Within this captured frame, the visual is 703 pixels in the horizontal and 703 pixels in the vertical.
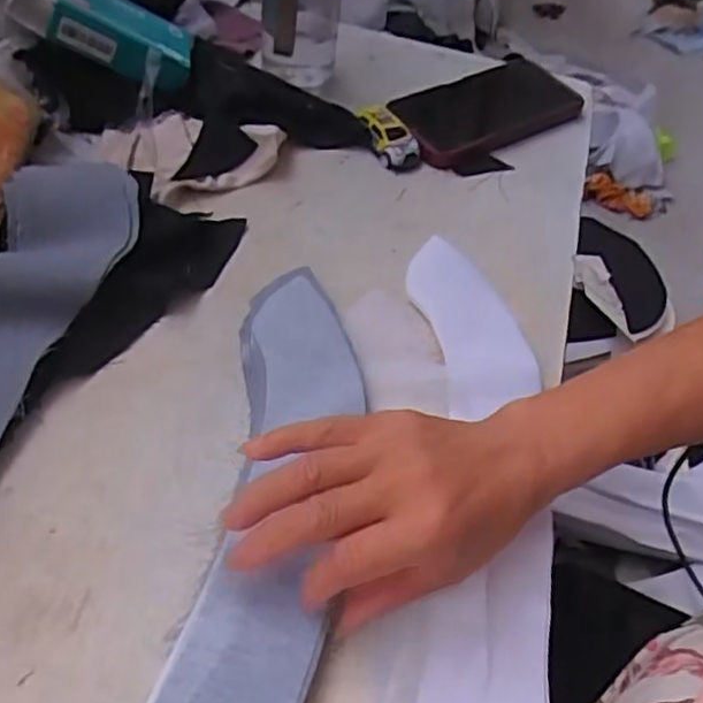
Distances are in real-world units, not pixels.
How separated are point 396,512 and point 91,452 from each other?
188 mm

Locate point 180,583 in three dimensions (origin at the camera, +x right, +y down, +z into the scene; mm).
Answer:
(-84, 115, 352)

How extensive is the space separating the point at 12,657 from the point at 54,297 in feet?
0.652

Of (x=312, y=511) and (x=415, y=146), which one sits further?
(x=415, y=146)

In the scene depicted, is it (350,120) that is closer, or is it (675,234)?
(350,120)

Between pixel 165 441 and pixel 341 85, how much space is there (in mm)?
387

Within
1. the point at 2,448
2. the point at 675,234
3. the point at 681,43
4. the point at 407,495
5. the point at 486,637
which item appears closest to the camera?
the point at 407,495

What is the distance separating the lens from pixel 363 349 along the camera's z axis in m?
0.450

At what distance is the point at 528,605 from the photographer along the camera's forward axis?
0.344 metres

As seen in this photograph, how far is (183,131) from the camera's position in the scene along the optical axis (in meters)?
0.542

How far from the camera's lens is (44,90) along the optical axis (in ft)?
1.829

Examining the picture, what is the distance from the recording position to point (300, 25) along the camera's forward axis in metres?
0.635

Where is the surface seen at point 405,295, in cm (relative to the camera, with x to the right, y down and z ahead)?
(3.5, -3.6, 48.4)

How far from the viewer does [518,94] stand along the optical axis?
2.082 ft

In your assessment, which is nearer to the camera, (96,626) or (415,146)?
(96,626)

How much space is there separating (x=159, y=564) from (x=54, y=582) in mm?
49

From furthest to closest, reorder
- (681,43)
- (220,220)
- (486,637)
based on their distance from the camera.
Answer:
(681,43)
(220,220)
(486,637)

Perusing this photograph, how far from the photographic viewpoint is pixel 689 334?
37.2cm

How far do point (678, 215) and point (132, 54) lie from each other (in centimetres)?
101.6

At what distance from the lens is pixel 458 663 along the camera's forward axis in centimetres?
32.8

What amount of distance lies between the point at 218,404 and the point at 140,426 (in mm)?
44

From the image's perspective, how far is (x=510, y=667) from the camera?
330 millimetres

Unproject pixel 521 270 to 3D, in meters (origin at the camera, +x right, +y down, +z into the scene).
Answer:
(0.117, -0.054, 0.510)
